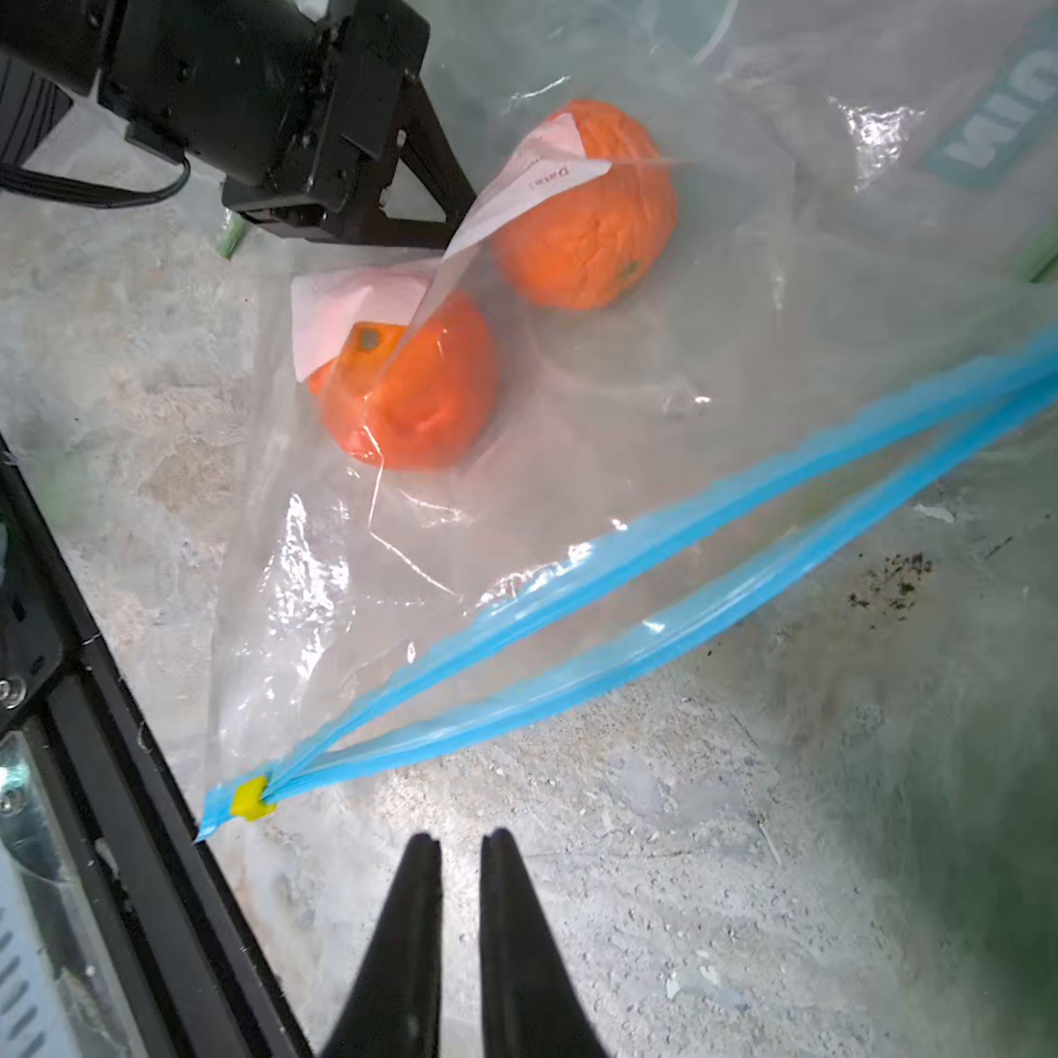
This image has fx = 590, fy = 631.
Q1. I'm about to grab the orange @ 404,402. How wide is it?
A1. About 0.071 m across.

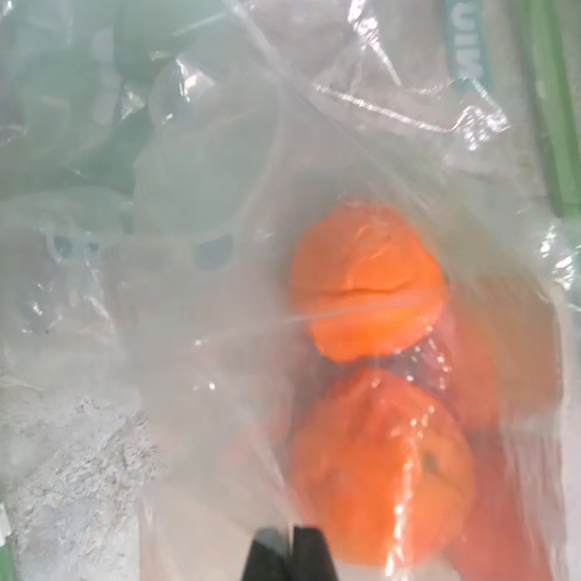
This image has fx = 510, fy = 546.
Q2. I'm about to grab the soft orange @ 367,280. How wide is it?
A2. About 0.066 m across.

